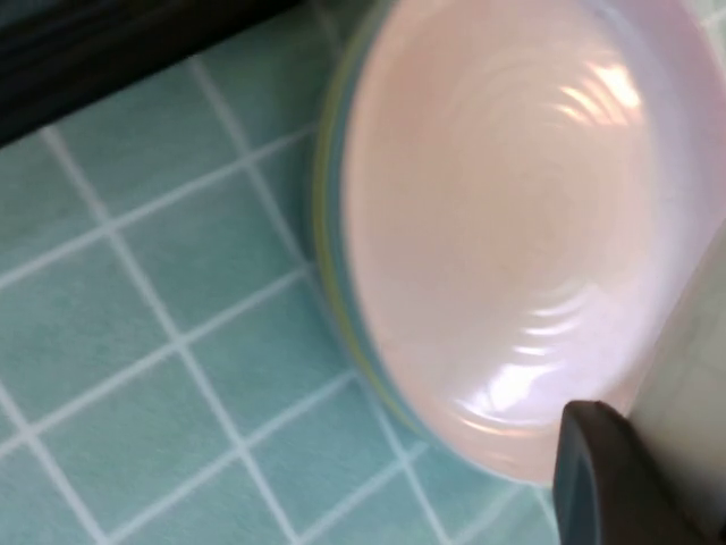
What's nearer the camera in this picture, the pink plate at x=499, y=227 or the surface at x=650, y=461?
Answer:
surface at x=650, y=461
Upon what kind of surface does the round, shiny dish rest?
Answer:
A teal surface with white grid lines
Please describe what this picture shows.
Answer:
A glossy pale pink plate, with blue and yellow rims visible beneath it, rests on a teal surface with white grid lines, while parts of a gripper appear at the right edge and a dark object lies in the upper left corner.
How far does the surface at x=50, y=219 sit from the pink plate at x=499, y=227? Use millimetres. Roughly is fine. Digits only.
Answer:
163
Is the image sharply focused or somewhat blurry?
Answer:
Somewhat blurry
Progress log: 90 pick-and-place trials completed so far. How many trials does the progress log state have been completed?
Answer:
90 trials
